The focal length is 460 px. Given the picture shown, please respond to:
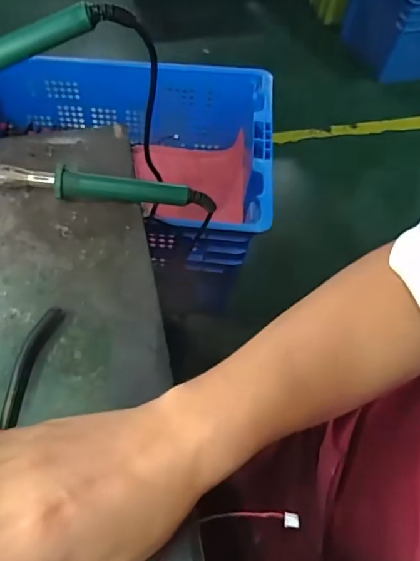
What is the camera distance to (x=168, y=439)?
244 millimetres

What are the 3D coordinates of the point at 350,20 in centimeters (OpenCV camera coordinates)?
(53.9, -102.6, 185.0)

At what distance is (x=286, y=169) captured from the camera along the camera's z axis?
1.543m

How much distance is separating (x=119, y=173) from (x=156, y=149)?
58.7cm

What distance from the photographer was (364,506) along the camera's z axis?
14.57 inches

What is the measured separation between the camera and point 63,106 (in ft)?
3.130

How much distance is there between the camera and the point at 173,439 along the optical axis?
0.245 m

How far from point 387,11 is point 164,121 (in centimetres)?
134.9

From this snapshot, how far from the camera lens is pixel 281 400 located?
0.278m

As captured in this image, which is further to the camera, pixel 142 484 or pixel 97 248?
pixel 97 248

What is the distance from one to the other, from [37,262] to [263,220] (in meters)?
0.383

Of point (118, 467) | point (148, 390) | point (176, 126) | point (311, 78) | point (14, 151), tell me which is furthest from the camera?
point (311, 78)

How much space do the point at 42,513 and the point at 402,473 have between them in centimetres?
27.0

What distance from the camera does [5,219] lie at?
416 mm

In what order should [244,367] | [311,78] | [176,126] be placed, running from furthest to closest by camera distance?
[311,78] > [176,126] > [244,367]

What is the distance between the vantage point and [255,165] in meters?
0.745

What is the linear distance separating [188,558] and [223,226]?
1.505 feet

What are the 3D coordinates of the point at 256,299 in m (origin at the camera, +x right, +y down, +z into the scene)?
(0.119, 0.050, 1.276)

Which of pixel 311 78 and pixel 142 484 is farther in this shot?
pixel 311 78

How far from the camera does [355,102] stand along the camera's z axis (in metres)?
1.944

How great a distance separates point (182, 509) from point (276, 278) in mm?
1091

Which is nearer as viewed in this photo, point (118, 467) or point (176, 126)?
point (118, 467)

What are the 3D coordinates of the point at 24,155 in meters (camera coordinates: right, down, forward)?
(-0.196, -0.131, 0.452)
